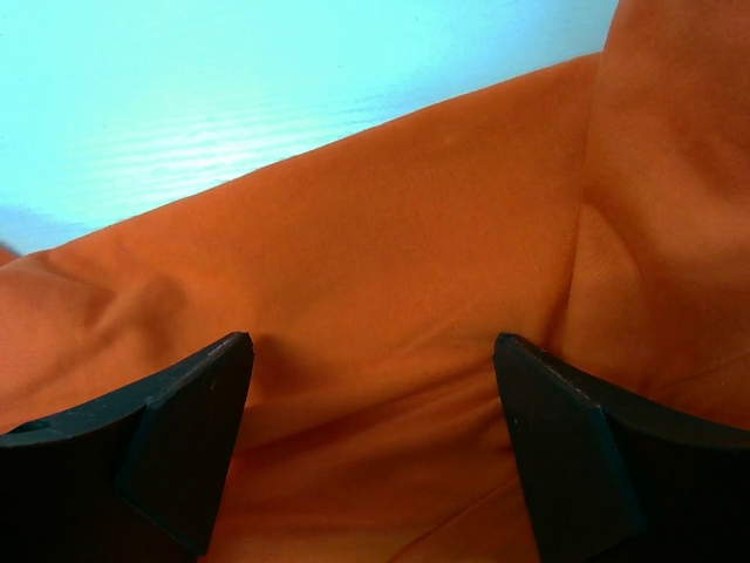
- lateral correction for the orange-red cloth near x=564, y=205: right
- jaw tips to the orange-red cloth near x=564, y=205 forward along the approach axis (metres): 0.03
